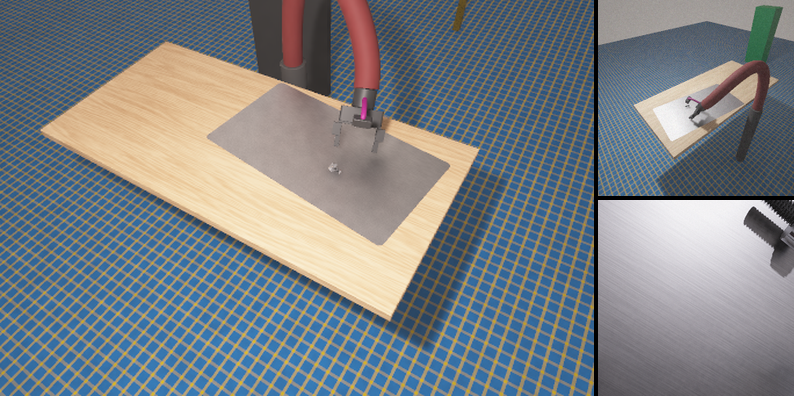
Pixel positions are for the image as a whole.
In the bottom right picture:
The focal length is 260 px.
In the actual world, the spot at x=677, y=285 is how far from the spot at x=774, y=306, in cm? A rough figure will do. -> approx 5 centimetres
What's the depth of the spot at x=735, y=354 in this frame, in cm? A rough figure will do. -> 13 centimetres from the camera.
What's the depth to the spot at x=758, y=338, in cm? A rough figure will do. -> Close to 13 centimetres.
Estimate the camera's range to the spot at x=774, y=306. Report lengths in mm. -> Somewhere near 132 millimetres.
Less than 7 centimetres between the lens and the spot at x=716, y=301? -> no
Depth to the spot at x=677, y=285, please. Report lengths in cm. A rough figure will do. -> 13 centimetres, roughly.
